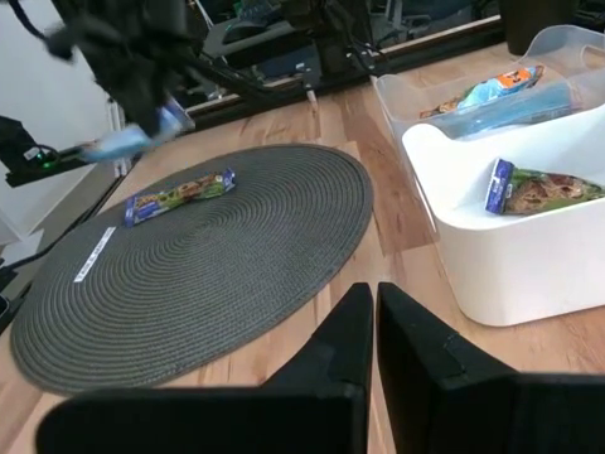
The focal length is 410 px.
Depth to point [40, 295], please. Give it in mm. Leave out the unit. 430
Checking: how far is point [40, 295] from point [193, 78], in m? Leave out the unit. 0.297
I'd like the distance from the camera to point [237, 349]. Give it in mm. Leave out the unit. 281
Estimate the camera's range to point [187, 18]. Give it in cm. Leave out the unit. 44.0
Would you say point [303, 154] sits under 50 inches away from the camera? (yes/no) yes
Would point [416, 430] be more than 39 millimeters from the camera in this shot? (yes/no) yes
